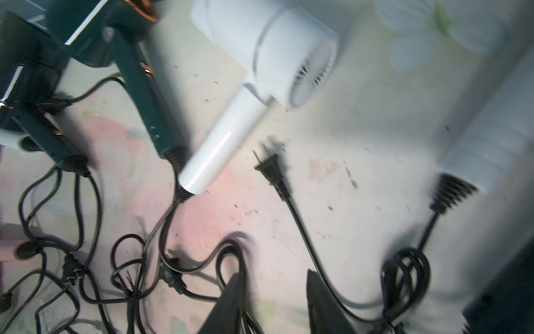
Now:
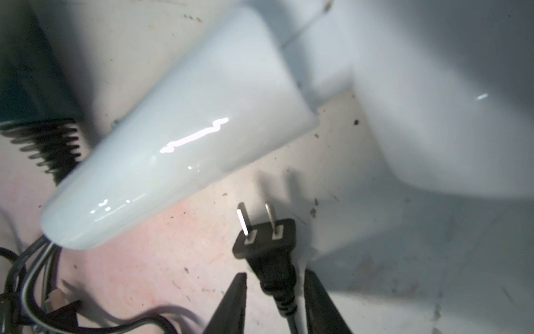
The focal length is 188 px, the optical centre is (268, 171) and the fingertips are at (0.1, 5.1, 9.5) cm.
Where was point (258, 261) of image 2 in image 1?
[265, 170]
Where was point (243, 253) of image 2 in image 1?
[257, 168]
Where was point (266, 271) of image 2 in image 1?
[268, 174]
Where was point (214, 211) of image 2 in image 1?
[244, 167]
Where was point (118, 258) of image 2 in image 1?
[201, 216]
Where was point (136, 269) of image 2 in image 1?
[210, 219]
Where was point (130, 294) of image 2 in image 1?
[207, 238]
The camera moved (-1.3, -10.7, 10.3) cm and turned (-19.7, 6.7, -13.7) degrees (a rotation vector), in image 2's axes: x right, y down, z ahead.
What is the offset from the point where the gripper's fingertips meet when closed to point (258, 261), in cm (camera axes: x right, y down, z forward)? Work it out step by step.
Same point in image 1: (265, 170)
Lens distortion: small
Without the rotation = (265, 170) rotated by (19.7, -6.7, 13.7) degrees = (250, 99)
Parallax in y = 99 - 261 = -162 px
Pixels from centre = 99 - 171 = -72 px
Depth = (focal length * move down - pixels from centre * move ahead) / parallax = (188 * (-10.7) - (-72) * 10.3) / (-162) = (-2011.6 - (-741.6)) / (-162) = -1270 / (-162) = 7.8 cm
Right of the camera ≈ -0.4 cm
Down from the camera ≈ 3.5 cm
Offset = (right, down, depth) - fingertips = (-0.4, 3.5, 7.8) - (0.1, 5.1, 9.5) = (-0.5, -1.6, -1.7) cm
Between the fingers? no
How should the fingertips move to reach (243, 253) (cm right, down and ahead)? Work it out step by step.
Same point in image 1: (257, 168)
Lens distortion: small
Without the rotation = (257, 168) rotated by (19.7, -6.7, 13.7) degrees = (242, 95)
Parallax in y = 95 - 253 = -158 px
Pixels from centre = 95 - 171 = -76 px
Depth = (focal length * move down - pixels from centre * move ahead) / parallax = (188 * (-10.7) - (-76) * 10.3) / (-158) = (-2011.6 - (-782.8)) / (-158) = -1228.8 / (-158) = 7.8 cm
Right of the camera ≈ -1.0 cm
Down from the camera ≈ 3.2 cm
Offset = (right, down, depth) - fingertips = (-1.0, 3.2, 7.8) - (0.1, 5.1, 9.5) = (-1.1, -1.9, -1.7) cm
Between the fingers? no
